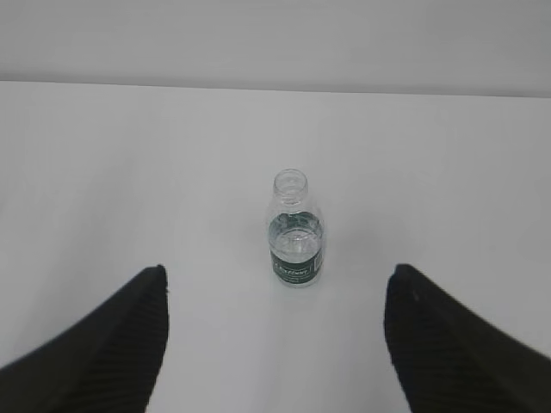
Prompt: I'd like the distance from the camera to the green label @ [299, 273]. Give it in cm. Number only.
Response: 44.3

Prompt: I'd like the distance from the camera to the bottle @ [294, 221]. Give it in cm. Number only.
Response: 39.6

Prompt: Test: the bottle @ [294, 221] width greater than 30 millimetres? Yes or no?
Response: Yes

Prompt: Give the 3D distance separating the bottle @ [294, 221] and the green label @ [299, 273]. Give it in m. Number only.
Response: 0.075

